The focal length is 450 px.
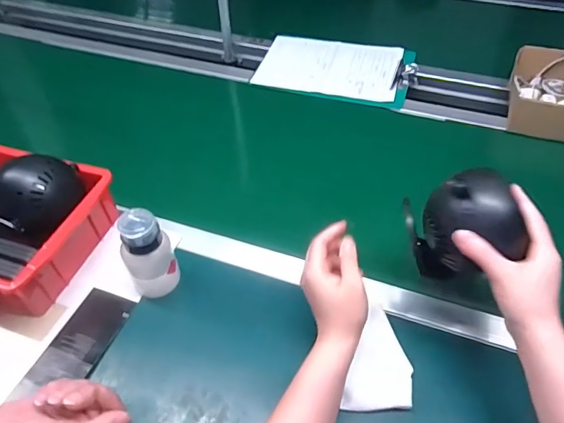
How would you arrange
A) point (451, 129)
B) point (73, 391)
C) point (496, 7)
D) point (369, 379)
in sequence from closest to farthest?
1. point (73, 391)
2. point (369, 379)
3. point (451, 129)
4. point (496, 7)

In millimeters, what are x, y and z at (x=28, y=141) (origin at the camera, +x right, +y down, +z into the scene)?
(-760, -211, 1351)

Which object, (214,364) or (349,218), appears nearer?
(214,364)

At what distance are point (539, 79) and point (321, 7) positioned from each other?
2.136 ft

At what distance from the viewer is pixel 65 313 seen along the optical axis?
568 mm

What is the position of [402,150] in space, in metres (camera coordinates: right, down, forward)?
(0.237, -0.120, 0.872)

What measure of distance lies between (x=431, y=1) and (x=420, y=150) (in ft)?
2.074

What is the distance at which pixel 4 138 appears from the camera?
1263mm

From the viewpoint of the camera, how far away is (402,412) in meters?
0.479

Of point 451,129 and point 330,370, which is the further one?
point 451,129

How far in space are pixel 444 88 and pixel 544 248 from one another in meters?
0.575

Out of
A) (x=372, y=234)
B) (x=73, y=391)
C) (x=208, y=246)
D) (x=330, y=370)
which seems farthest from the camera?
(x=372, y=234)

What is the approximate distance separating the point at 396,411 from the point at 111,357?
0.330 meters

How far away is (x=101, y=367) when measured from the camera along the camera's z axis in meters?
0.516

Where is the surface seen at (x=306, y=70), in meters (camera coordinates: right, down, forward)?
(0.052, -0.295, 0.929)

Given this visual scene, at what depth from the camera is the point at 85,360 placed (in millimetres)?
521

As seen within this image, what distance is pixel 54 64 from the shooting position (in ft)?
4.133

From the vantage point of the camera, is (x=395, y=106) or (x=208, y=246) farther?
(x=395, y=106)

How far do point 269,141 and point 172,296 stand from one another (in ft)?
2.846

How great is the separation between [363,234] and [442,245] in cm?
48.6

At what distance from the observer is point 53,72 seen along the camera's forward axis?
1272 millimetres

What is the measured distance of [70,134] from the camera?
4.813ft

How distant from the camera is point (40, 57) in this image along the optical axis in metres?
1.208
